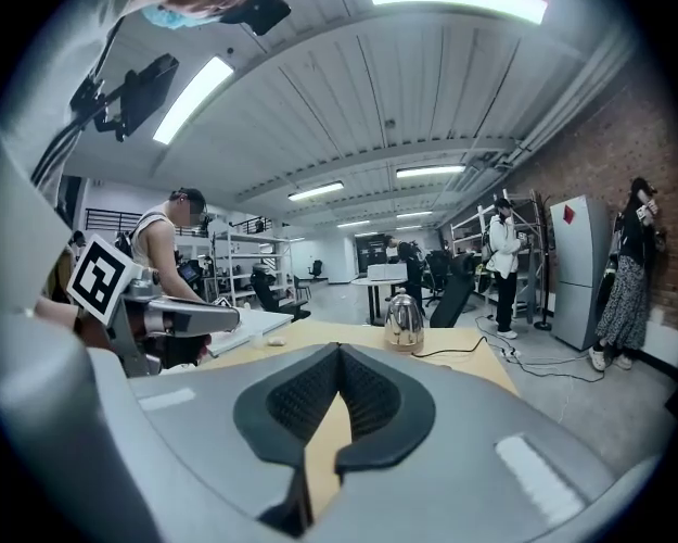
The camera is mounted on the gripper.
**How far from the camera would you say point (246, 291) is?
A) 18.4 ft
B) 10.8 ft**
B)

**Along the viewing direction, how far away is point (403, 273)?
A) 16.3 ft
B) 8.0 ft
C) 33.4 ft**
B)

**Could you figure out which of point (470, 188) and point (460, 305) is farther away?
A) point (460, 305)
B) point (470, 188)**
B)

**How far does the camera sit from point (305, 257)?
A) 31.0 ft
B) 18.9 ft**
B)

**Measure the straight-line distance from point (403, 273) to point (460, 305).
A) 5.5 ft
B) 2.8 ft**
A)

**As seen in the photo, which lies farther from the camera: point (191, 315) or point (430, 238)?
A) point (191, 315)
B) point (430, 238)**
B)

**So how far is point (470, 188) from point (191, 315)?
A) 3.2 ft
B) 9.4 ft
C) 16.0 ft
D) 5.5 ft**
C)

